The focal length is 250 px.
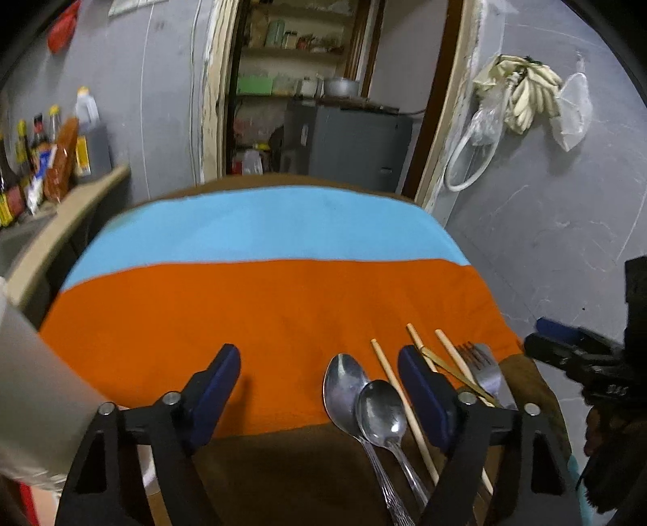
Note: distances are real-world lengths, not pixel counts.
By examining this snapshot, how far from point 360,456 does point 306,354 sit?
81 millimetres

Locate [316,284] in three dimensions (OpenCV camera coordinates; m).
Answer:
(-0.003, 0.002, 0.224)

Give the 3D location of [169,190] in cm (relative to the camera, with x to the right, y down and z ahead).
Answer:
(-40.5, -24.7, 55.1)

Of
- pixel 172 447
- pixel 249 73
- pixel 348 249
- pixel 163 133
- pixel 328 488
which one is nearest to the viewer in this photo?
pixel 172 447

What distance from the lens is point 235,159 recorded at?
133.3 cm

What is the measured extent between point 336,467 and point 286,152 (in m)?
1.436

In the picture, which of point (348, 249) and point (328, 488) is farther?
point (348, 249)

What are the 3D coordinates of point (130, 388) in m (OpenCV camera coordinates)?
(-0.130, 0.073, 0.123)

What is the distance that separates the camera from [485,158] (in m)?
0.590

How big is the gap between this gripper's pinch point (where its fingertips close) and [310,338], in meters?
0.054

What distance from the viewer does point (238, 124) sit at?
4.660ft

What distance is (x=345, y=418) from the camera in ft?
0.451

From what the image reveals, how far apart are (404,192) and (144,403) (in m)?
0.996

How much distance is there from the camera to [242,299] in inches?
7.72

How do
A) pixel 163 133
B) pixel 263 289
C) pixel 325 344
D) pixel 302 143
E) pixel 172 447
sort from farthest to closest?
pixel 302 143 > pixel 163 133 > pixel 263 289 > pixel 325 344 > pixel 172 447

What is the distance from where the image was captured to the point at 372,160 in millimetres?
1032

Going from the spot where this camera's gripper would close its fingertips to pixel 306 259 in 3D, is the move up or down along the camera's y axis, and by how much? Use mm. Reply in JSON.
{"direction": "up", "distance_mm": 57}

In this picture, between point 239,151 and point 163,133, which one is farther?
point 239,151

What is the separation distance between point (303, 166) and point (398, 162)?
47.0cm

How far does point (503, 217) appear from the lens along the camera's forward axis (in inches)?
23.87

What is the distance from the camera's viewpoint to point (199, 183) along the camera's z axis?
0.572 m

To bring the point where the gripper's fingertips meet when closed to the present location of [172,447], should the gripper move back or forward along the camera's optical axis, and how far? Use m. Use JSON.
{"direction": "back", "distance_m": 0.082}

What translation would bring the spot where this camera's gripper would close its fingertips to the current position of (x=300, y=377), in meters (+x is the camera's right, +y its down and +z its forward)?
(-0.013, 0.029, 0.029)

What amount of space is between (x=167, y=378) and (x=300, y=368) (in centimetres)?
9.4

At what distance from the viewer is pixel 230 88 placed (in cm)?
101.1

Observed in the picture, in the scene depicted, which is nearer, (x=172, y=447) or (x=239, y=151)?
(x=172, y=447)

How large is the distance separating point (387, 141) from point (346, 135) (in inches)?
8.44
